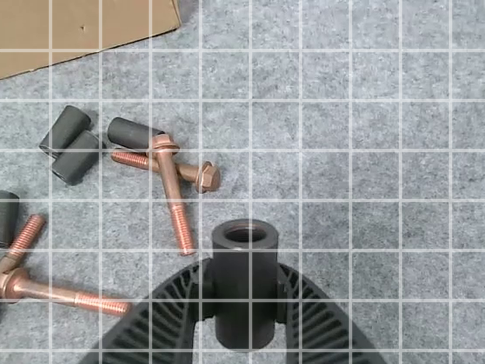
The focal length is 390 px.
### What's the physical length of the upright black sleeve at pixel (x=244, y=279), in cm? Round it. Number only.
4

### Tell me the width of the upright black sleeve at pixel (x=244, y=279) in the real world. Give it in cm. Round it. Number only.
2

